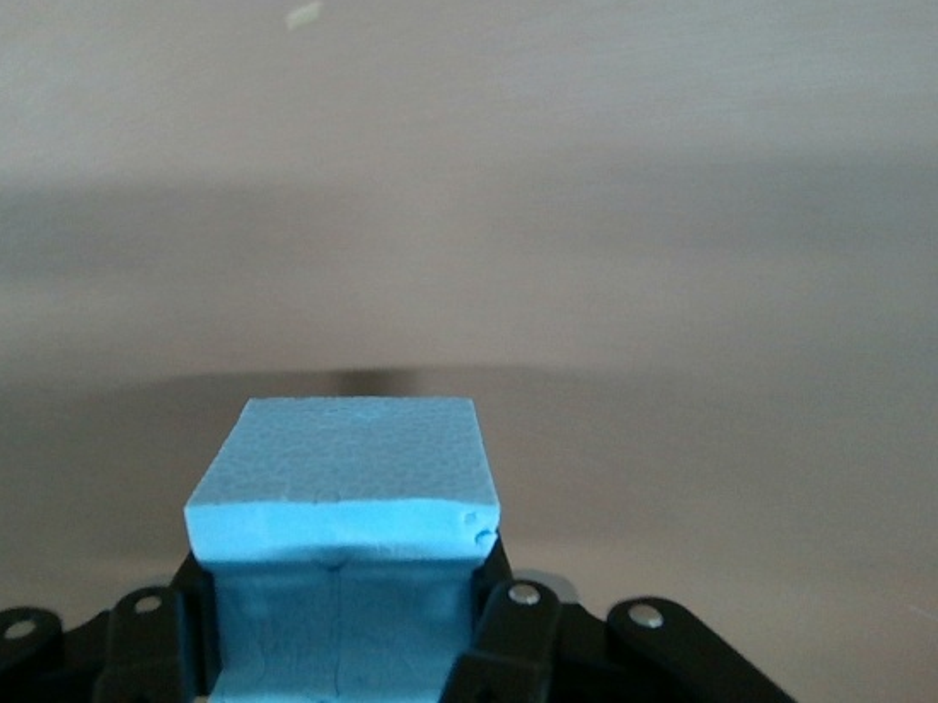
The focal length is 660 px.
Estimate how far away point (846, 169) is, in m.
0.202
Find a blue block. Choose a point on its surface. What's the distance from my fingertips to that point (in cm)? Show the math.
Where the fingertips would meet: at (353, 536), depth ~ 16.4 cm
Blue block: at (341, 516), depth ~ 12.2 cm
Forward = object depth - fingertip depth = 12.2 - 16.4 = -4.2 cm
Right of the fingertips ~ 0.1 cm
Down from the fingertips ~ -1.9 cm
Straight-line distance = sqrt(forward**2 + right**2 + down**2) = sqrt((-4.2)**2 + 0.1**2 + (-1.9)**2) = 4.6 cm
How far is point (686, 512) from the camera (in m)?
0.229
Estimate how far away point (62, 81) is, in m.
0.193
